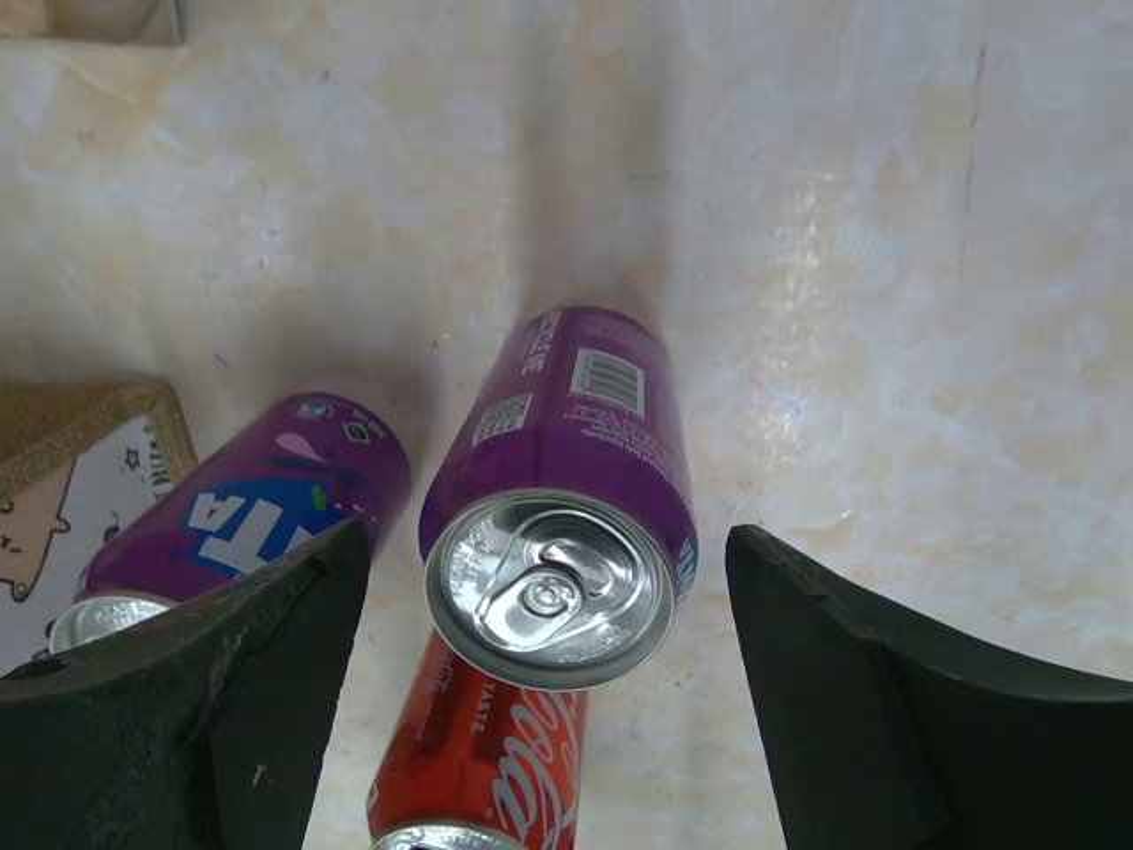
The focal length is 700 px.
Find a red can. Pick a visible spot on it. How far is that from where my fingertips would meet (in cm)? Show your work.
Where the fingertips would meet: at (548, 525), depth ≈ 14.9 cm
Red can: at (478, 744), depth ≈ 20.4 cm
Forward = object depth - fingertip depth = 20.4 - 14.9 = 5.5 cm
Right of the fingertips ≈ -2.2 cm
Down from the fingertips ≈ 7.2 cm
Straight-line distance = √(forward² + right² + down²) = √(5.5² + (-2.2)² + 7.2²) = 9.3 cm
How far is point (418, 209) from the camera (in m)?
0.226
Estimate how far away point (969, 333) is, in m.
0.227
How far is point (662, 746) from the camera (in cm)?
32.9
